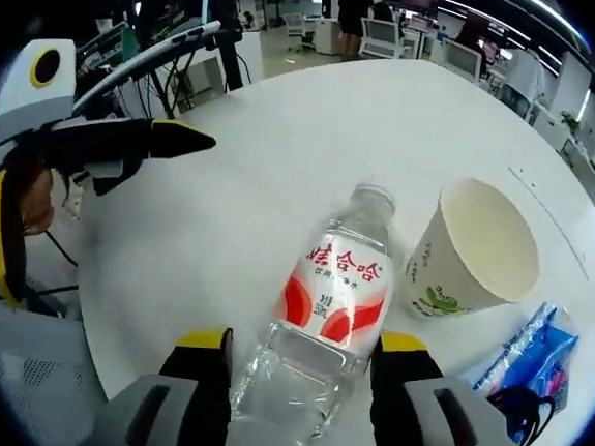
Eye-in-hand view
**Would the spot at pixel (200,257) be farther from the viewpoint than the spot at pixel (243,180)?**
no

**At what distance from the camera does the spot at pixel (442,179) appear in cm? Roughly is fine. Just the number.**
20

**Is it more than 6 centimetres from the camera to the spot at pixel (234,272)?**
yes

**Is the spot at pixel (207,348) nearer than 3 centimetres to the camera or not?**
no

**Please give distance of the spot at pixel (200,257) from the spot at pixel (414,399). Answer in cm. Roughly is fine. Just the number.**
17

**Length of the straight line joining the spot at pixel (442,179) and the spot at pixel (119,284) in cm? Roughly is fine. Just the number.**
34

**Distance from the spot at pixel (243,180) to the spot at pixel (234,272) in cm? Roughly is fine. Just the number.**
9

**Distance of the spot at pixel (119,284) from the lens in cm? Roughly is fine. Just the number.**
15

